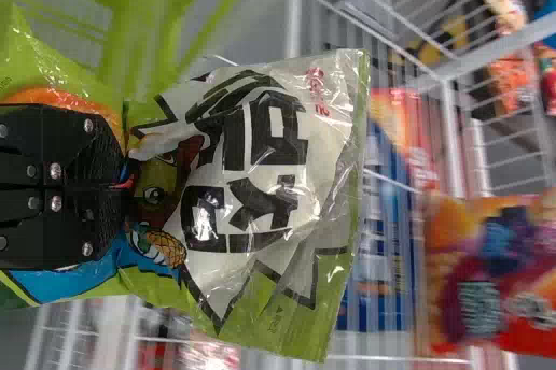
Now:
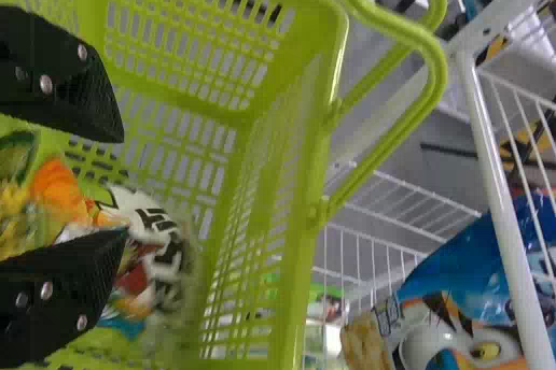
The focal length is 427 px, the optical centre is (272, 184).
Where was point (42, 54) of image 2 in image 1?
moved
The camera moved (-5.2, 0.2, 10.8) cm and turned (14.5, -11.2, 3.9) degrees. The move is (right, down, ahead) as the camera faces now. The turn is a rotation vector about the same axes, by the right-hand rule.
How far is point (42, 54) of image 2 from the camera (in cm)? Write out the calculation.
In image 1: it moved, so can't triangulate
Estimated depth ≈ 13.1 cm
